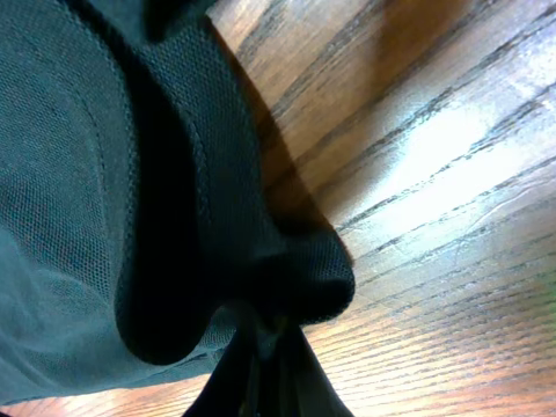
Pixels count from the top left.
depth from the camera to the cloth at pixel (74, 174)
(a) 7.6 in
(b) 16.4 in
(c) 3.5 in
(c) 3.5 in
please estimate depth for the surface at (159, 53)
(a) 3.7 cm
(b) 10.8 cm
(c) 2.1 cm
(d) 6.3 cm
(d) 6.3 cm
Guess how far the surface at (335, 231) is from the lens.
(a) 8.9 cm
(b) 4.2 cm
(a) 8.9 cm
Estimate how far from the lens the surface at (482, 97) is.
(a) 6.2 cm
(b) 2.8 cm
(a) 6.2 cm
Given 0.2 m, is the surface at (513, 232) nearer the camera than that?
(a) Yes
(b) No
(a) Yes
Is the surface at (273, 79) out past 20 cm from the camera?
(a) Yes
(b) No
(b) No
